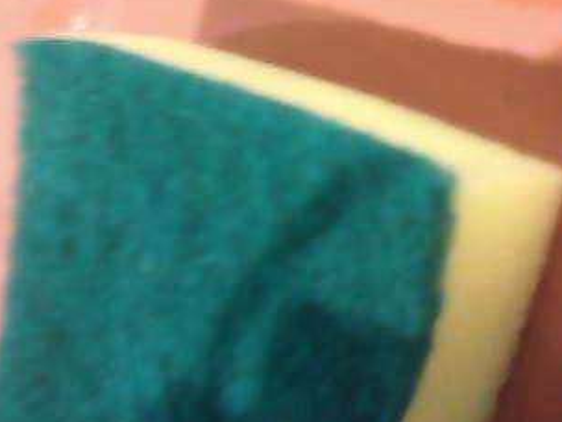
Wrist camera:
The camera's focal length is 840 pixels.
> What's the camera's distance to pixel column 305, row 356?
Around 0.088 m
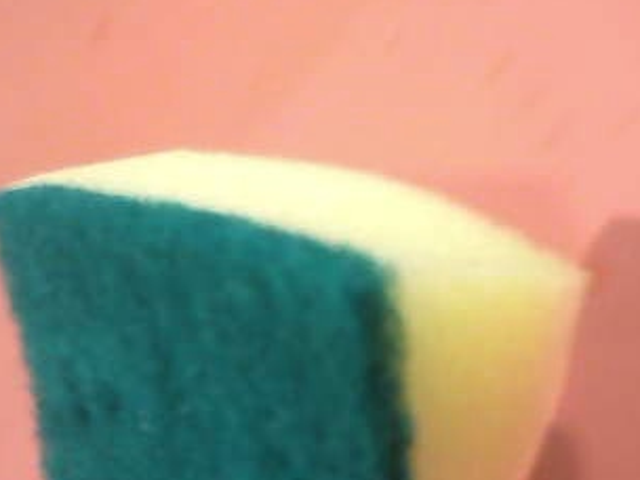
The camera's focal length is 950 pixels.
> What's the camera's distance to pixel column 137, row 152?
Around 0.353 m
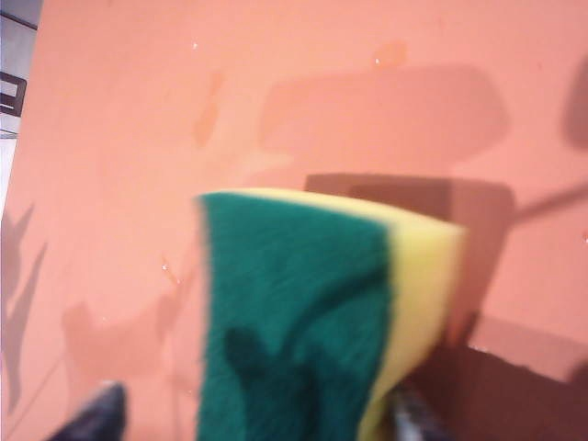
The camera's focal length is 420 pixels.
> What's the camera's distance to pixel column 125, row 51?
Around 0.269 m
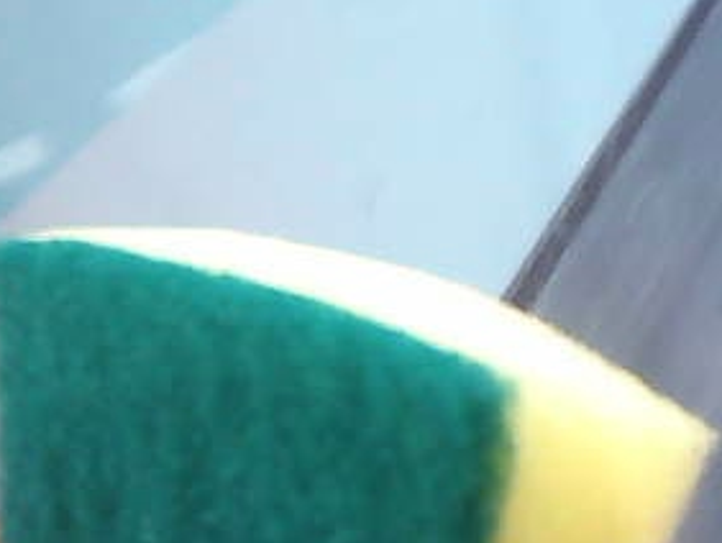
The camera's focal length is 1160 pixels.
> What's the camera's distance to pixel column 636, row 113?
Around 1.664 m
